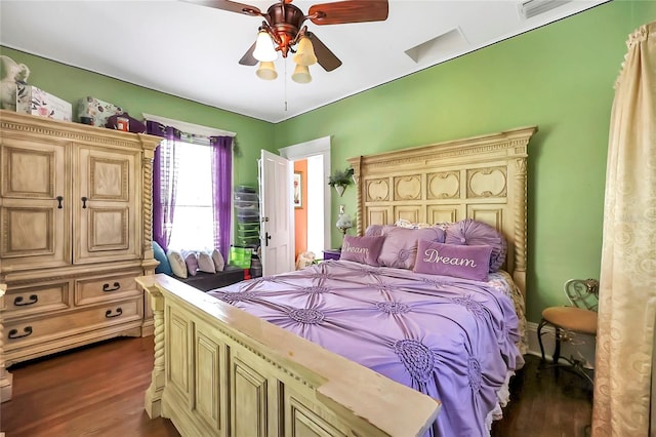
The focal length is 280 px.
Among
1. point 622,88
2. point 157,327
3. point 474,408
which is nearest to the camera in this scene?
point 474,408

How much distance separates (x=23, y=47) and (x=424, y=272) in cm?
408

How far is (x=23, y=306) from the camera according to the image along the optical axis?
2.29 metres

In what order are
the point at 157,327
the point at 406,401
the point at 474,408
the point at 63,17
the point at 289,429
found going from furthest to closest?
the point at 63,17, the point at 157,327, the point at 474,408, the point at 289,429, the point at 406,401

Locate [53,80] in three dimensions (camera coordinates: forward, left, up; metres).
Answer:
(2.79, 2.68, 1.35)

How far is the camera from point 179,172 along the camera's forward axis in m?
3.70

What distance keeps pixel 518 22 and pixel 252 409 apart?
323cm

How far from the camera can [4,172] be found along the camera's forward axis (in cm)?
223

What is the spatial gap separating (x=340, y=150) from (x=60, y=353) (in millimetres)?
3570

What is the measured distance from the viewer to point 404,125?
10.7 feet

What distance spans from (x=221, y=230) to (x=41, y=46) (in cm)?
251

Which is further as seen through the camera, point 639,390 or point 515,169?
point 515,169

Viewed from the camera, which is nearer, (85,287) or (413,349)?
(413,349)

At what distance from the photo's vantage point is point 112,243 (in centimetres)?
274

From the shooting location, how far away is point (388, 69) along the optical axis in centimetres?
307

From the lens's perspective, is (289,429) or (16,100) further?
(16,100)

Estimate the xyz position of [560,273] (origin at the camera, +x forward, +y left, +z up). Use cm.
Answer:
(232, -189, -45)

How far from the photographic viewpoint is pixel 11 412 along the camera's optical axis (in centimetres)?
175

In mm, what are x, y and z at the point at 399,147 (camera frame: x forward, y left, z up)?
(3299, -825, 825)

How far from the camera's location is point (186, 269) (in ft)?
10.6

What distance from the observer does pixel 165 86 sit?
3.40 meters

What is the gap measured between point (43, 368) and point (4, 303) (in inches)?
23.4

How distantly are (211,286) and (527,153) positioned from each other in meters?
3.47
